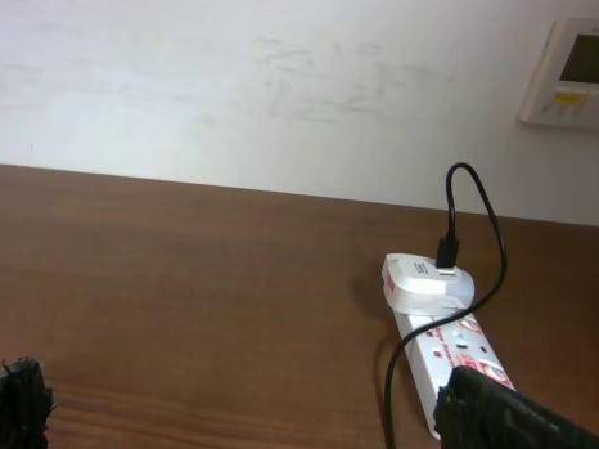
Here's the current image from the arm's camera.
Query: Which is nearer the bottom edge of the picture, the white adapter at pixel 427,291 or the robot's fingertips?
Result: The robot's fingertips
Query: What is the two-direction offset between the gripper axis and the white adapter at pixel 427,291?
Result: Right by 14.7 cm / down by 11.9 cm
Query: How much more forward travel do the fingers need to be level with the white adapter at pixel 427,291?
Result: 22.3 cm
